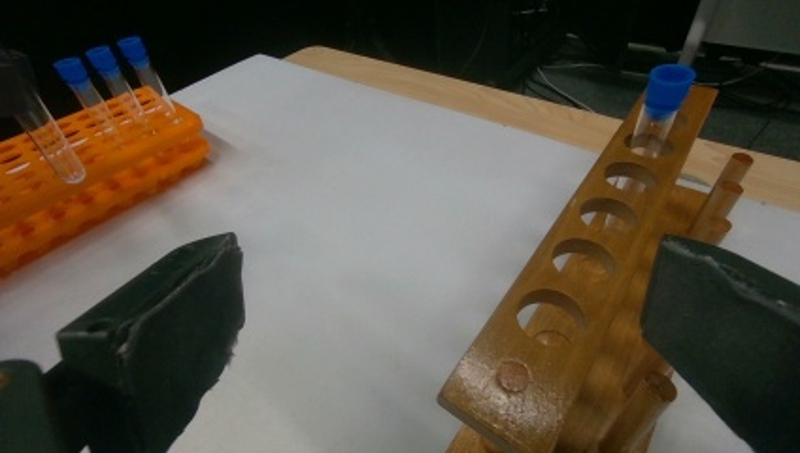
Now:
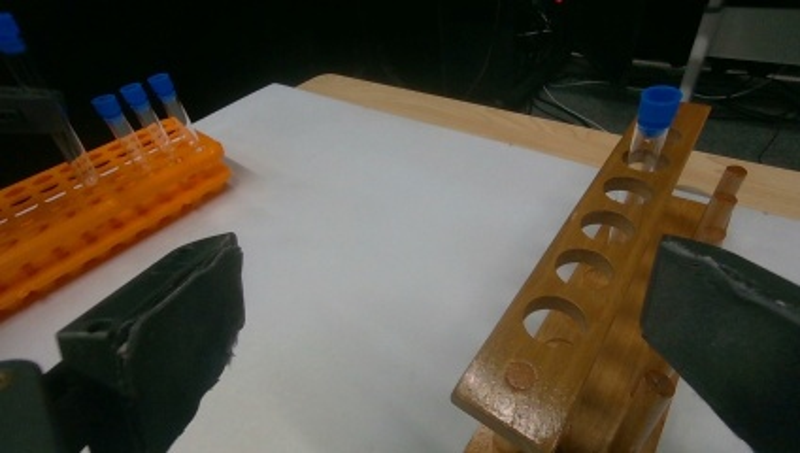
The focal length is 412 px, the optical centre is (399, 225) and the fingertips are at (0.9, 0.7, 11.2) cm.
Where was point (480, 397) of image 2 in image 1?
[469, 400]
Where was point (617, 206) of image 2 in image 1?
[618, 193]
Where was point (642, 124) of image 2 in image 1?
[650, 106]
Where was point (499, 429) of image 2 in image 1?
[488, 435]
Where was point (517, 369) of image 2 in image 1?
[510, 369]
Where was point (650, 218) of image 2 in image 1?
[653, 206]
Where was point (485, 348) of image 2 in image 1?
[476, 346]
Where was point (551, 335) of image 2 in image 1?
[543, 326]
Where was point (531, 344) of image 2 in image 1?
[524, 342]
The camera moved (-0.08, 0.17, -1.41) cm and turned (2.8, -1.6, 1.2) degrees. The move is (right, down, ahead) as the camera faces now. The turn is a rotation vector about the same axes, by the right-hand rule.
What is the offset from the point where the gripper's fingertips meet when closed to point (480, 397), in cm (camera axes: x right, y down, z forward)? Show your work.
In image 1: (469, 400)
Lens distortion: small
With the camera's turn undone = (469, 400) rotated by (-2.8, 1.6, -1.2) degrees = (487, 424)
Parallax in y = 424 - 397 = 27 px
Pixels from centre = 424 - 225 = 199 px
Depth = (focal length × move down - pixels from centre × move ahead) / parallax = (412 × 0.17 - 199 × (-1.41)) / 27 = (70.04 - (-280.59)) / 27 = 350.63 / 27 = 13.0 cm
Right of the camera = (x - centre x) × depth / focal length = (480 - 399) × 13.0 / 412 = 2.6 cm
Down from the camera = (y - centre y) × depth / focal length = (397 - 225) × 13.0 / 412 = 5.4 cm
From the fingertips = (right, down, depth) - fingertips = (2.6, 5.4, 13.0) - (0.9, 0.7, 11.2) = (1.7, 4.7, 1.8) cm
Between the fingers? no
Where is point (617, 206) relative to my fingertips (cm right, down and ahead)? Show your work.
In image 1: (618, 193)
Lens distortion: small
With the camera's turn undone = (618, 193) rotated by (-2.8, 1.6, -1.2) degrees = (632, 208)
Parallax in x = 632 - 617 = 15 px
Pixels from centre = 632 - 399 = 233 px
Depth = (focal length × move right - pixels from centre × move ahead) / parallax = (412 × (-0.08) - 233 × (-1.41)) / 15 = (-32.96 - (-328.53)) / 15 = 295.57 / 15 = 19.7 cm
Right of the camera = (x - centre x) × depth / focal length = (617 - 399) × 19.7 / 412 = 10.4 cm
Down from the camera = (y - centre y) × depth / focal length = (206 - 225) × 19.7 / 412 = -0.9 cm
From the fingertips = (right, down, depth) - fingertips = (10.4, -0.9, 19.7) - (0.9, 0.7, 11.2) = (9.5, -1.6, 8.5) cm
Between the fingers? no
